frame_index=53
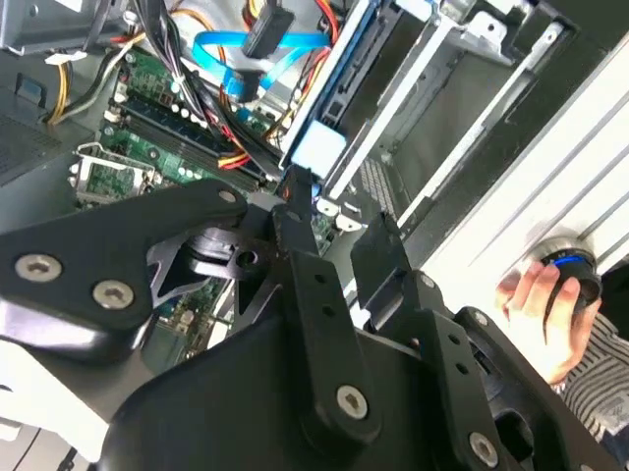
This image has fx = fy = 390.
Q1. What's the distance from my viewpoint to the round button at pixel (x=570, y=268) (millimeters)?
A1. About 392 mm.

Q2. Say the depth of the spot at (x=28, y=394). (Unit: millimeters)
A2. The camera is 64 mm from the spot at (x=28, y=394).

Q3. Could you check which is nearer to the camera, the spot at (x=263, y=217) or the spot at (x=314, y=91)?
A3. It looks like the spot at (x=263, y=217) is nearer.

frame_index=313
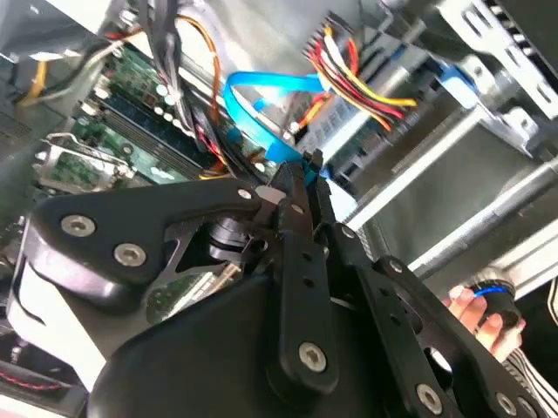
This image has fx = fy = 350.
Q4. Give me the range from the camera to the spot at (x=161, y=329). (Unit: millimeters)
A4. I'd say 62 mm.

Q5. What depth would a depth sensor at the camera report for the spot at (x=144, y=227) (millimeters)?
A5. Around 78 mm.

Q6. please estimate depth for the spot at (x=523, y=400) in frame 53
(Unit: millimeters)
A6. Maybe 93 mm.

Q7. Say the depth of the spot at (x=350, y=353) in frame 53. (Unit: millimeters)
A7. Roughly 73 mm from the viewpoint.

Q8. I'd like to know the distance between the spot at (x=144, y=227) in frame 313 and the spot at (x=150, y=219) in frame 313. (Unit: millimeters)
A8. Just about 4 mm.

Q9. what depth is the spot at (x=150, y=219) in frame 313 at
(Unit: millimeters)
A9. Approximately 81 mm.

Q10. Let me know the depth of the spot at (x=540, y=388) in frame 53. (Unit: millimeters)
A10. That's 95 mm.

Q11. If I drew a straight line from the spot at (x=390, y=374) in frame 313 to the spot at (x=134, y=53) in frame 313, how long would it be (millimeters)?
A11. I'd say 299 mm.

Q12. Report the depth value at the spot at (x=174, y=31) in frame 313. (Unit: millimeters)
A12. About 208 mm.

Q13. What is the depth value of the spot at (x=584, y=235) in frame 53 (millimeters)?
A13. That's 416 mm.

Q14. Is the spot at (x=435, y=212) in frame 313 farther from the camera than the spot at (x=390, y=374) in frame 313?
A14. Yes.

